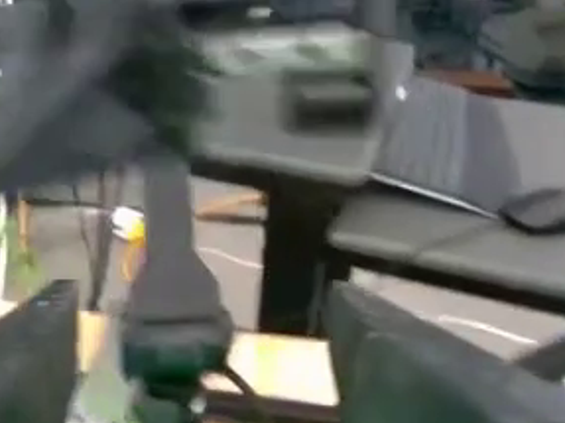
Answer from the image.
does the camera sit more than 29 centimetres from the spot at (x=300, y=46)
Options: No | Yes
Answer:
No
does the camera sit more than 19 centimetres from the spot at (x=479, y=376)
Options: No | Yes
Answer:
No
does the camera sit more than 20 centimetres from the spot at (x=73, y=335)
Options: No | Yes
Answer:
No
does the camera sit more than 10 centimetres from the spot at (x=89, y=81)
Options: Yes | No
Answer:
Yes
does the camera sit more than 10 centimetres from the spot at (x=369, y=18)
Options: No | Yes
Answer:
Yes
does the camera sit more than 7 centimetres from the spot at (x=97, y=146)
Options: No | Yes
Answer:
Yes
